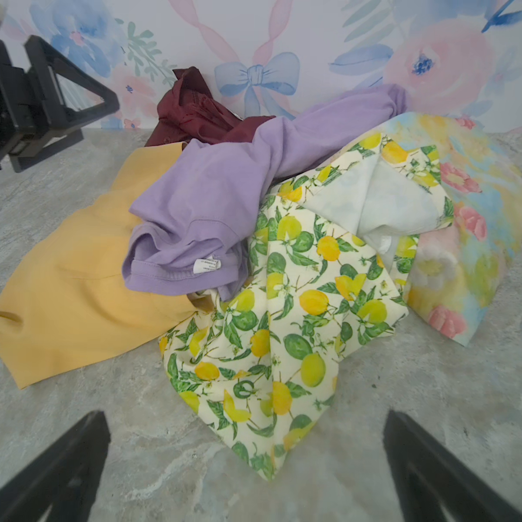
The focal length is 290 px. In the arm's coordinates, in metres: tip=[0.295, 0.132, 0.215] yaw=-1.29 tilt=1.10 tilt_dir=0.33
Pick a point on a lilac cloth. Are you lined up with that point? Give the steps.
Lilac cloth: pixel (196, 211)
Spot straight below the gripper: (266, 464)
Gap right in the picture ≈ -0.056 m
Gap up in the picture ≈ 0.192 m
Picture right, in the arm's axes = (cos(yaw), sin(yaw)) = (cos(-1.29), sin(-1.29)) = (0.277, -0.961)
Picture up, in the arm's axes = (-sin(yaw), cos(yaw)) = (0.961, 0.277)
Move = gap right × picture right + gap up × picture up = -0.056 × (0.277, -0.961) + 0.192 × (0.961, 0.277) = (0.169, 0.107) m
Target = tip + move = (0.295, 0.132) + (0.169, 0.107) = (0.464, 0.239) m
Length of the move = √(0.169² + 0.107²) = 0.200 m
Lined up (within 0.02 m)? 0.200 ≥ 0.02, so no
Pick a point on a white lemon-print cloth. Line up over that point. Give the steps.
White lemon-print cloth: pixel (255, 356)
Spot straight below the gripper: (266, 464)
Gap right in the picture ≈ -0.005 m
Gap up in the picture ≈ 0.073 m
Picture right, in the arm's axes = (cos(yaw), sin(yaw)) = (cos(-1.29), sin(-1.29)) = (0.277, -0.961)
Picture up, in the arm's axes = (-sin(yaw), cos(yaw)) = (0.961, 0.277)
Move = gap right × picture right + gap up × picture up = -0.005 × (0.277, -0.961) + 0.073 × (0.961, 0.277) = (0.069, 0.025) m
Target = tip + move = (0.295, 0.132) + (0.069, 0.025) = (0.364, 0.157) m
Length of the move = √(0.069² + 0.025²) = 0.073 m
Lined up before moving (within 0.02 m)? 0.073 ≥ 0.02, so no
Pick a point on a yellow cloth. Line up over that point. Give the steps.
Yellow cloth: pixel (66, 318)
Spot straight below the gripper: (266, 464)
Gap right in the picture ≈ -0.188 m
Gap up in the picture ≈ 0.113 m
Picture right, in the arm's axes = (cos(yaw), sin(yaw)) = (cos(-1.29), sin(-1.29)) = (0.277, -0.961)
Picture up, in the arm's axes = (-sin(yaw), cos(yaw)) = (0.961, 0.277)
Move = gap right × picture right + gap up × picture up = -0.188 × (0.277, -0.961) + 0.113 × (0.961, 0.277) = (0.057, 0.212) m
Target = tip + move = (0.295, 0.132) + (0.057, 0.212) = (0.352, 0.344) m
Length of the move = √(0.057² + 0.212²) = 0.220 m
Lined up before moving (within 0.02 m)? 0.220 ≥ 0.02, so no
